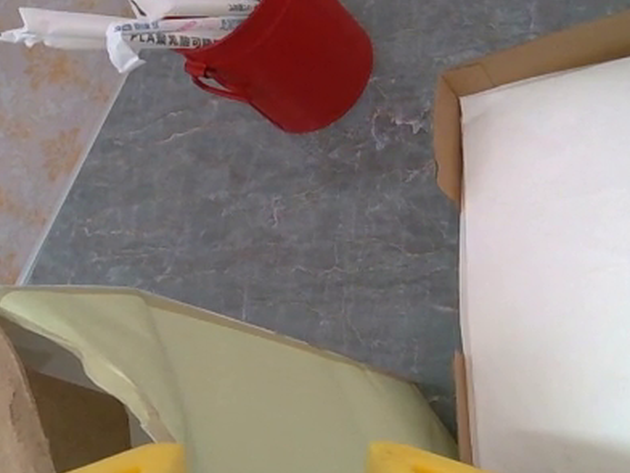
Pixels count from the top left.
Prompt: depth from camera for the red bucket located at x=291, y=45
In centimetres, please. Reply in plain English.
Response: About 36.3cm.

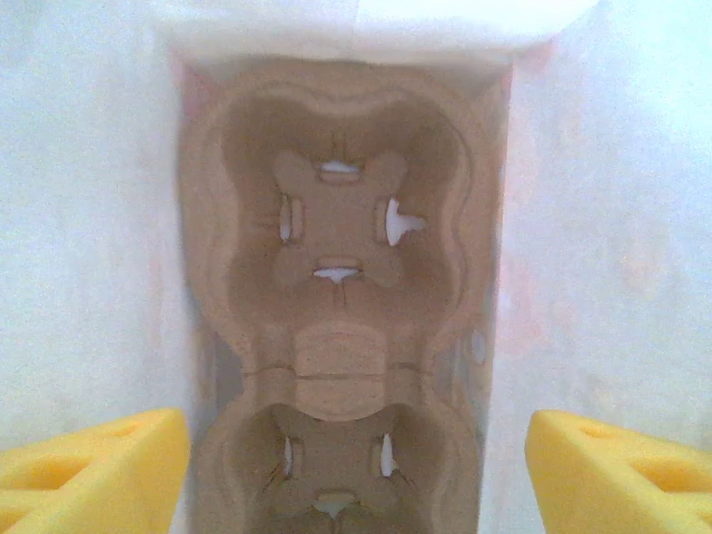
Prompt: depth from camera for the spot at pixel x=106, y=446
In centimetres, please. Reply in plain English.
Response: About 7.3cm.

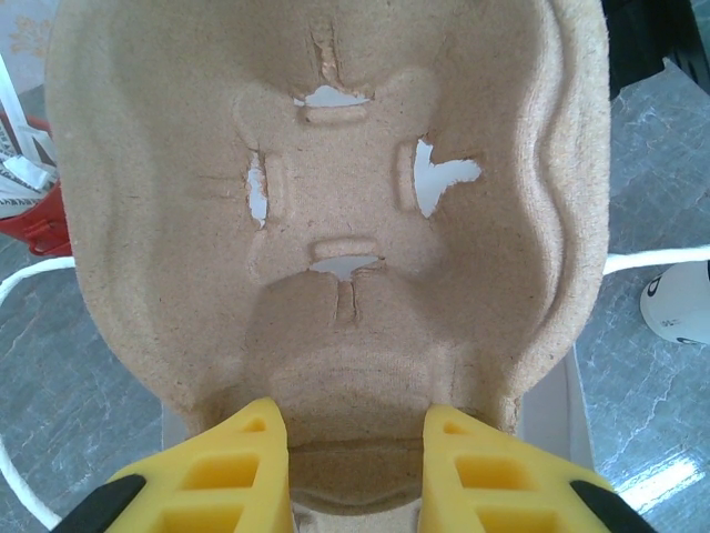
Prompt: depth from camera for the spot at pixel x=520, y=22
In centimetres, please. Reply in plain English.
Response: About 7.6cm.

